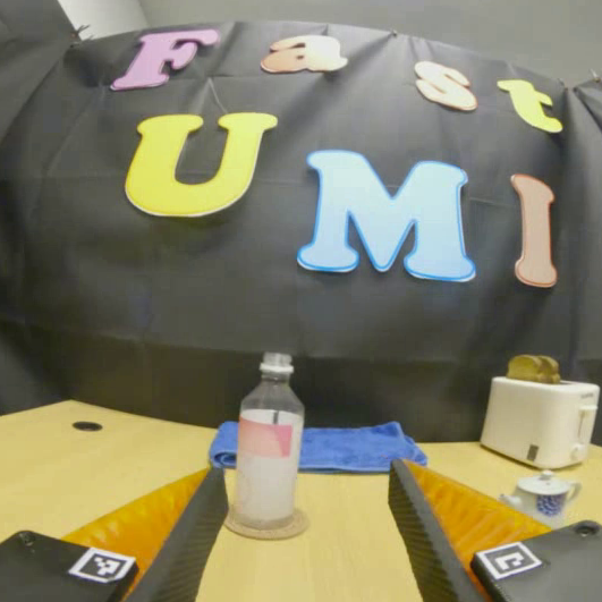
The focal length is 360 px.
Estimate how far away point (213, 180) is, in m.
0.75
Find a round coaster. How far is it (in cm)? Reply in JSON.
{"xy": [238, 527], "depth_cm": 33.2}
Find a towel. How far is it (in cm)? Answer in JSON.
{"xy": [339, 448], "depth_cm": 59.9}
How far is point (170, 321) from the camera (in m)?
0.72
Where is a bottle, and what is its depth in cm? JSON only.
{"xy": [269, 427], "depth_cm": 34.3}
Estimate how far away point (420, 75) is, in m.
0.81
